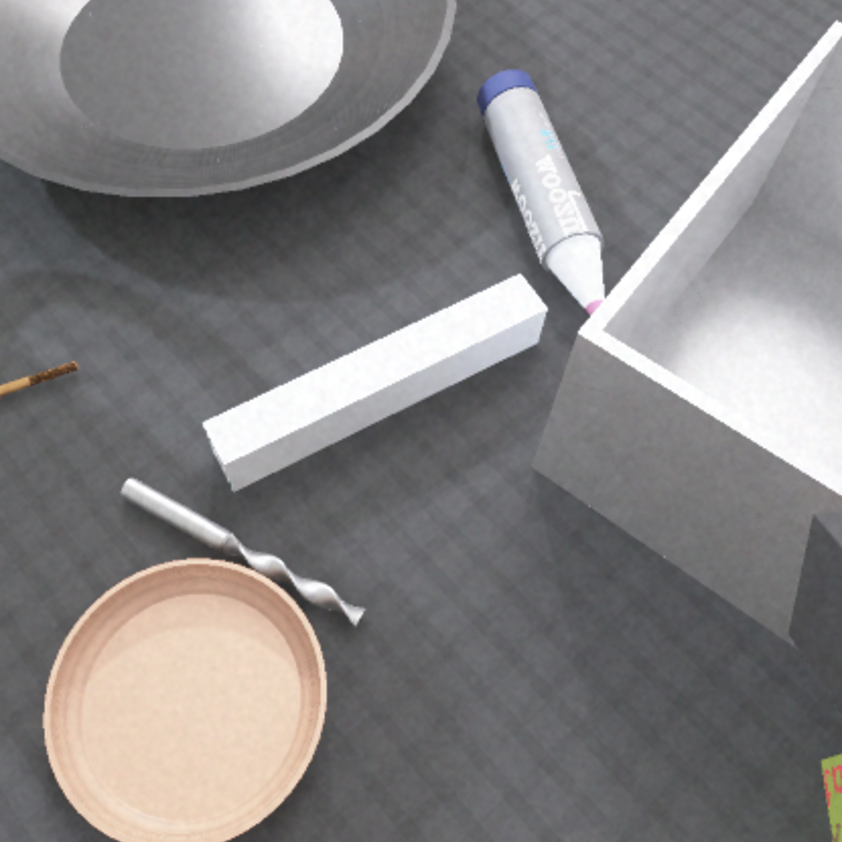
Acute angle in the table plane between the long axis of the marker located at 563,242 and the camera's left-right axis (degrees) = 76
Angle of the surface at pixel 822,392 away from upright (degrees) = 90
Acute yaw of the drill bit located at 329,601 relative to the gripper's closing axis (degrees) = 31
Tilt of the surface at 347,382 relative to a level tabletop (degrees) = 0
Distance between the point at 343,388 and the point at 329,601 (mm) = 55
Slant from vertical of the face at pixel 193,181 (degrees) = 59
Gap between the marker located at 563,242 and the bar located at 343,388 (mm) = 13
